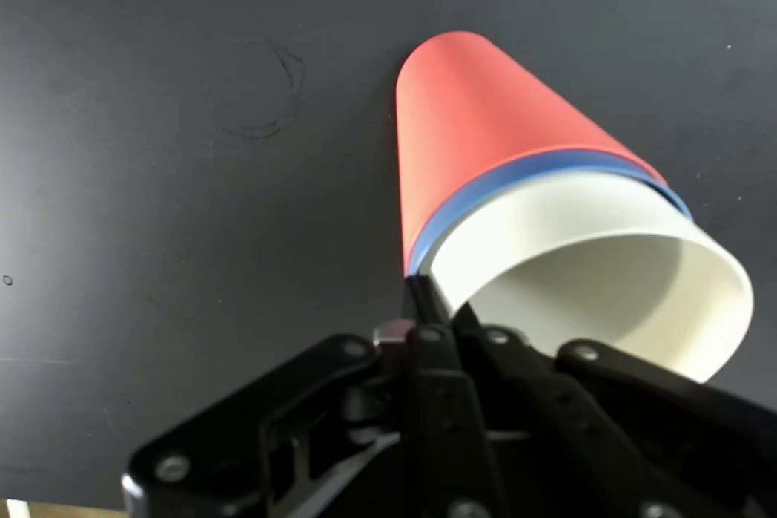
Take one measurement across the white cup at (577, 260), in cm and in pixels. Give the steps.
Actual size ≈ 8.4 cm
Opposite edges: (469, 213), (744, 334)
Size in the image = √((744 − 469)² + (334 − 213)²) = 300 px
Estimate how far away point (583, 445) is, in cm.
8.5
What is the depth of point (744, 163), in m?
0.314
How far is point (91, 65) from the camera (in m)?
0.314
